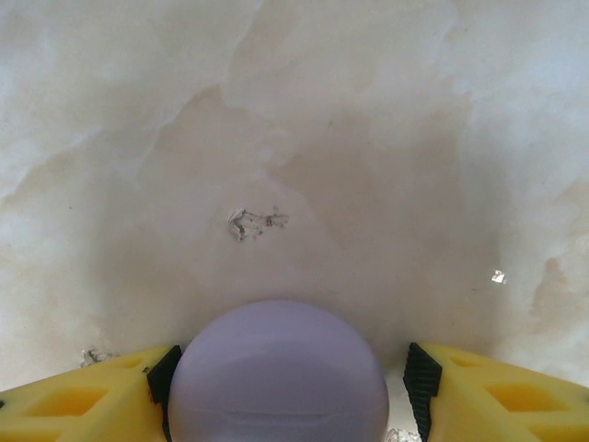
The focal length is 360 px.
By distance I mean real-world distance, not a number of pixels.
[request] Estimate the distance that separates pixel (446,410) and pixel (109,106).
[reply] 95 mm
[request] Pixel (157,236) is how far from pixel (305,41)?
[reply] 55 mm
[request] Depth of pixel (109,106) from the viewer?
[reply] 79 mm
[request] In this picture, how far from the camera is pixel (305,41)?
[reply] 76 mm
[request] Estimate the camera's range to pixel (442,304).
[reply] 88 mm
[request] camera to pixel (249,393) distance pls
[reply] 72 mm
[request] Depth of pixel (446,410) from the viewer?
[reply] 72 mm
